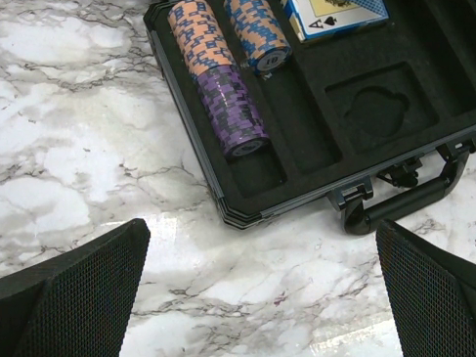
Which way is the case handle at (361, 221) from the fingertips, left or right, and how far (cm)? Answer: right: 8.0 centimeters
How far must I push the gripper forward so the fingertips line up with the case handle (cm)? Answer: approx. 10.9 centimeters
